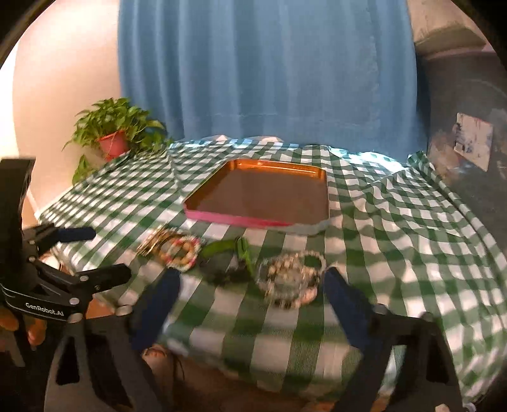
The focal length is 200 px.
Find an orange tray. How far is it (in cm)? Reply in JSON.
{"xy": [249, 192], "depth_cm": 39.3}
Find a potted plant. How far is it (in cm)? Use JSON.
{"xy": [103, 132], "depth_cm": 56.7}
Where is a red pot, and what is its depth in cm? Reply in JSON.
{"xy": [113, 145], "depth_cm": 58.8}
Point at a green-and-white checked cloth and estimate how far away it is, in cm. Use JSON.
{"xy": [404, 239], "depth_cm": 23.2}
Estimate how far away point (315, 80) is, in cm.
46.5
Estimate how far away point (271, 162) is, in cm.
48.3
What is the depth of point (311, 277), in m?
0.21
